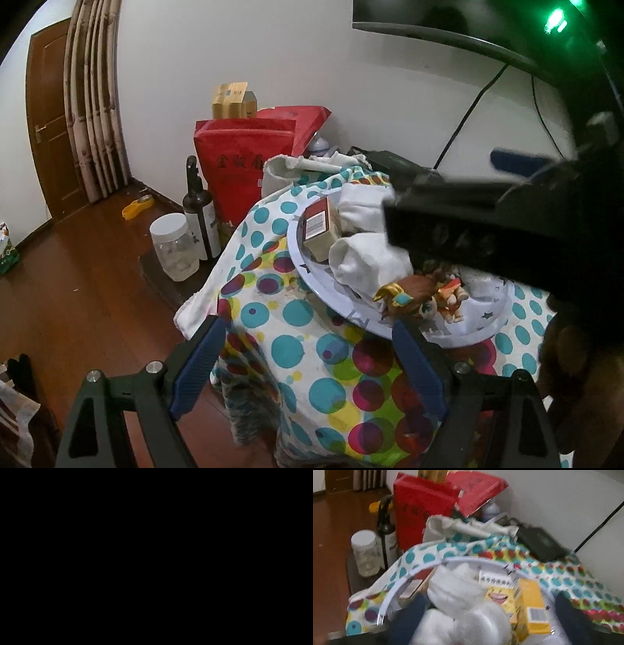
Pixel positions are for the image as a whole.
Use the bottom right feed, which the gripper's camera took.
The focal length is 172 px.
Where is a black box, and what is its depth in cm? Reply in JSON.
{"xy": [542, 543], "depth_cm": 40.3}
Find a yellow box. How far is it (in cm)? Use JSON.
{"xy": [533, 607], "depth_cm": 19.5}
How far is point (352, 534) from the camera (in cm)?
117.2
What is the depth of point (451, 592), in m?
0.17
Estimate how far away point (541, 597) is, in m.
0.21
